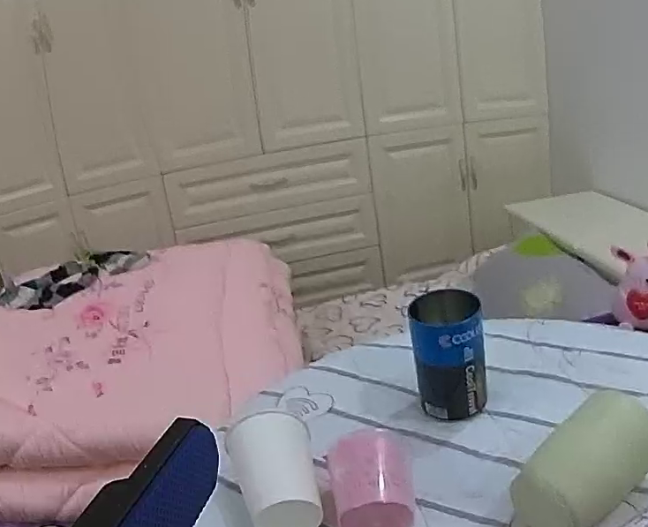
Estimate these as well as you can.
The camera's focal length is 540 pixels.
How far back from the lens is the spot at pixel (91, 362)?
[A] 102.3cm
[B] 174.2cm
A

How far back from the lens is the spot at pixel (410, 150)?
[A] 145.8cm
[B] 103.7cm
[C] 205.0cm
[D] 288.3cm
C

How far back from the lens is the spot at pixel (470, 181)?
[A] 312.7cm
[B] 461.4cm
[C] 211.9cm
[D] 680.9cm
C

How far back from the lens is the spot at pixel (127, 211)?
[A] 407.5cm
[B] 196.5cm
B

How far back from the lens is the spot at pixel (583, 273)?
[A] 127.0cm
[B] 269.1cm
A

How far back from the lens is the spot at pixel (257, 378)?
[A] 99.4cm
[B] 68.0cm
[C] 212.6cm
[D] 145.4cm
A

